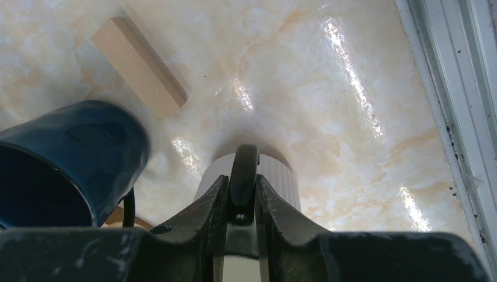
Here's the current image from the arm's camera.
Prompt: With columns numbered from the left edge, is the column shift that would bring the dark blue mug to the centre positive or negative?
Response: positive

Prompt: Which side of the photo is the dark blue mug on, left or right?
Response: left

